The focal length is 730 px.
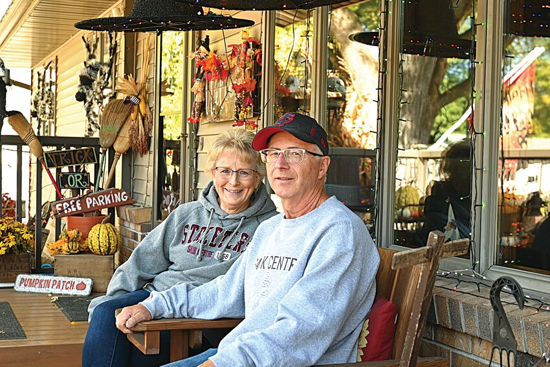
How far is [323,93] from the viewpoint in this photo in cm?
356

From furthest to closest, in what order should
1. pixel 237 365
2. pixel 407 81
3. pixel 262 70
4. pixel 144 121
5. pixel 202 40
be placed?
1. pixel 144 121
2. pixel 202 40
3. pixel 262 70
4. pixel 407 81
5. pixel 237 365

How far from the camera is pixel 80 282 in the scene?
4855mm

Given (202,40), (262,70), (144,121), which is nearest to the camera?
(262,70)

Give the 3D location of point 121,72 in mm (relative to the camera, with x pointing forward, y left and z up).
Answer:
(7148, 1501, 1077)

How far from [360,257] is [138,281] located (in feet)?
4.11

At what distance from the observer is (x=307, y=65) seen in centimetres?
371

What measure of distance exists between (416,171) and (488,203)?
19.1 inches

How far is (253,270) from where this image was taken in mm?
2352

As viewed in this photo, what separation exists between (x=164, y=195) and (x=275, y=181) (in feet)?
12.1

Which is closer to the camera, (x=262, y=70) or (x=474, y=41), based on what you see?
(x=474, y=41)

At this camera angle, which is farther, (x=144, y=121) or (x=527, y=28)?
(x=144, y=121)

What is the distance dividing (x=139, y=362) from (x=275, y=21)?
213 cm

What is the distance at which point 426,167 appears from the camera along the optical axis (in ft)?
9.35

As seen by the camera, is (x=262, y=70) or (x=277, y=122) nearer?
(x=277, y=122)

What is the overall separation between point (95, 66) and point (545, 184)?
638 cm

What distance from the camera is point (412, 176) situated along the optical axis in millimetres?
2914

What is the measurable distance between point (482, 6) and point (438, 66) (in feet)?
1.34

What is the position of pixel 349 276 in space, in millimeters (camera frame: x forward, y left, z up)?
(2029, -207, -257)

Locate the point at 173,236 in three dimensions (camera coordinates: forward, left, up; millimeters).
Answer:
(3066, 427, -224)

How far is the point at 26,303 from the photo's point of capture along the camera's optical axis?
14.7 feet

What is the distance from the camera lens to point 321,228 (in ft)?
6.98

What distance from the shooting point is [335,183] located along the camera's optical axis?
347 centimetres
